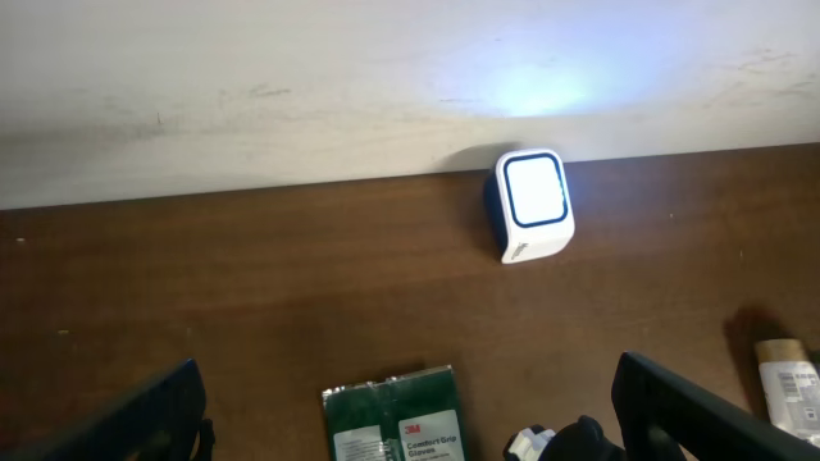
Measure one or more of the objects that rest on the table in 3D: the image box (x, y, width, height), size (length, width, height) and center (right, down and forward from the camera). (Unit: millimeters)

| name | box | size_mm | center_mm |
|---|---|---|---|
| black and white object | [484, 149, 91, 115] | [116, 92, 89] | [144, -25, 523] |

